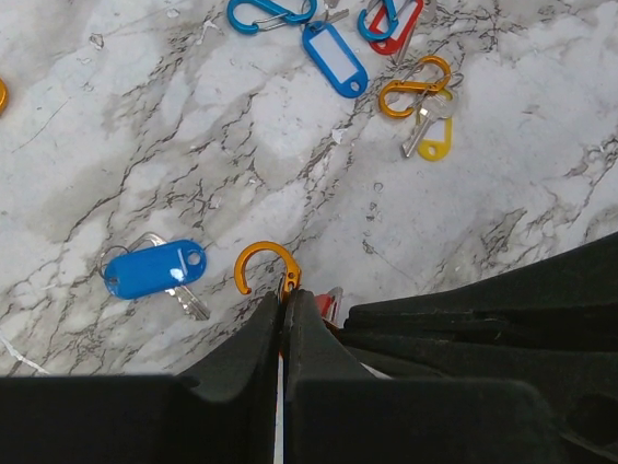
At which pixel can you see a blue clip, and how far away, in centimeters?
[271, 7], 23.9 centimeters

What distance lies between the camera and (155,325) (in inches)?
8.28

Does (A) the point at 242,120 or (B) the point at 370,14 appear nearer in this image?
(A) the point at 242,120

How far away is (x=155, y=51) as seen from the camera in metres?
0.225

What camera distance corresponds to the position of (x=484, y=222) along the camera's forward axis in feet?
0.866

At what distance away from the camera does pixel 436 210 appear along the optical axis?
25.6cm

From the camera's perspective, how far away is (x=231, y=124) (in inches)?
9.10

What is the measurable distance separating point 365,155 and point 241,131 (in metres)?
0.072

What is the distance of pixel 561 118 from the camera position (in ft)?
0.944

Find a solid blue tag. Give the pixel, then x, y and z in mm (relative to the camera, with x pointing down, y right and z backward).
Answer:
(155, 269), at (18, -74, -207)

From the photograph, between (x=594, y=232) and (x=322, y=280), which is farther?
(x=594, y=232)

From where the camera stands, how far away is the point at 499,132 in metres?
0.274

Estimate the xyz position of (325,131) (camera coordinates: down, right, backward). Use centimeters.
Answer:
(-5.6, 0.9, -24.4)

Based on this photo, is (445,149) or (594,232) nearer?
(445,149)

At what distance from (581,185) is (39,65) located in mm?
327

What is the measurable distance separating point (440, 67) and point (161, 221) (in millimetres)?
186

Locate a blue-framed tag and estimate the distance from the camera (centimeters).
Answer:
(336, 58), 24.8 centimeters

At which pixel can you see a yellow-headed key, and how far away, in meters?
[432,143], 0.258 meters

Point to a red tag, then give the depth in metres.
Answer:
(384,45), 0.259 metres

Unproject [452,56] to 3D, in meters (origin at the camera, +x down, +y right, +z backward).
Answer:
(-0.110, 0.090, -0.271)

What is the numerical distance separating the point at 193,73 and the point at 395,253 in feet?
0.485

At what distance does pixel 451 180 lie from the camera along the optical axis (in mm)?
261
